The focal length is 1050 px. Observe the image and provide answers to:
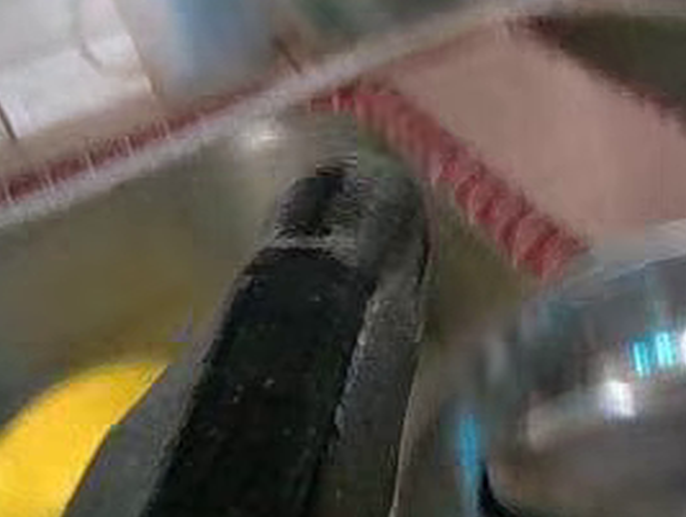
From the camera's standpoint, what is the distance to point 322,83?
1.606ft

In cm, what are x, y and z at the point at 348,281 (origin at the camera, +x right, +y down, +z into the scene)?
(0.1, 0.2, 7.9)

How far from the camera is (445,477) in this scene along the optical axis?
0.206 metres

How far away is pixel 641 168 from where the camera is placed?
331 millimetres

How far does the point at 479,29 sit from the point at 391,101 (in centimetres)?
7.1

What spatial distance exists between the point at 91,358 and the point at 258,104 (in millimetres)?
147

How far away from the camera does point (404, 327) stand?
9.9 cm

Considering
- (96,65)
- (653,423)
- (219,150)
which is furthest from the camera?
(96,65)

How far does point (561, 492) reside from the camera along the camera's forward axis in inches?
8.18

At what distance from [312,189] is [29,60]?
493mm

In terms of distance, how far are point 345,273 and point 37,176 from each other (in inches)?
17.93

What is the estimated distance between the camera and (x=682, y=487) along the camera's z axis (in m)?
0.201

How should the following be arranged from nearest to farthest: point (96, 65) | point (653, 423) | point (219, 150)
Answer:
point (653, 423) < point (219, 150) < point (96, 65)

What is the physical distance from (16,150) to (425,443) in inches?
15.52

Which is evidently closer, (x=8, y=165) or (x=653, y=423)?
(x=653, y=423)

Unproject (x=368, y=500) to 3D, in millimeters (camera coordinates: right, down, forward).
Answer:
(2, 18, 81)

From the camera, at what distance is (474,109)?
1.367 ft

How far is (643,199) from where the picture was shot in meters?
0.314

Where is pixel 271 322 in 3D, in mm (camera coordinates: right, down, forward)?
(-5, 4, 73)

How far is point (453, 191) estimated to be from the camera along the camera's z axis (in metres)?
0.375

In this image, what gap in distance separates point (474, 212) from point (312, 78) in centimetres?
16.1

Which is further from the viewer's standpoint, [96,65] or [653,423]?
[96,65]
